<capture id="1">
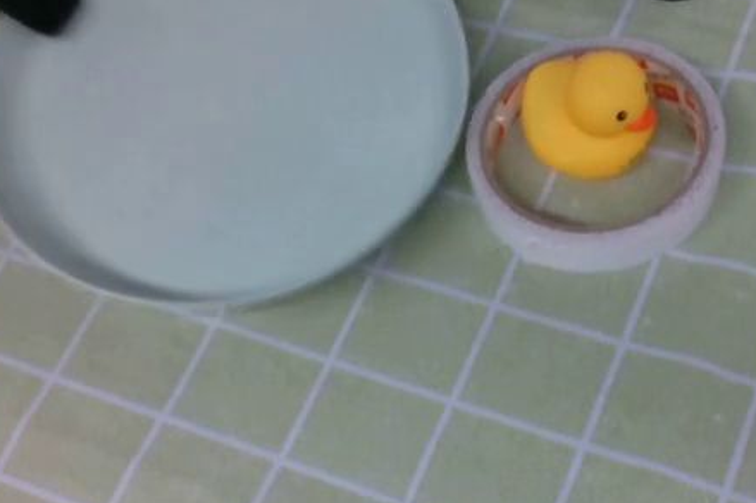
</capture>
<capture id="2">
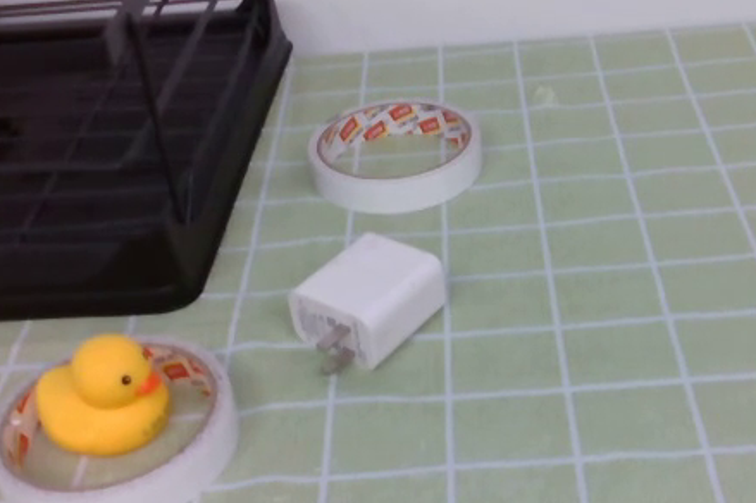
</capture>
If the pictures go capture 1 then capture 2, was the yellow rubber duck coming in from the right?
yes

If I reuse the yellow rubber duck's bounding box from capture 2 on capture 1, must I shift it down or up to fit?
up

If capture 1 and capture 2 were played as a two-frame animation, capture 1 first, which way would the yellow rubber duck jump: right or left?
left

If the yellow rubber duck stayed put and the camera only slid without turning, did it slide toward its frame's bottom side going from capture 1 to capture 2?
no

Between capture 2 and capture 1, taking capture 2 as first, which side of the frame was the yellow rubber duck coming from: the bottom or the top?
the bottom

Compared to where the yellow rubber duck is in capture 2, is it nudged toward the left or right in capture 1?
right

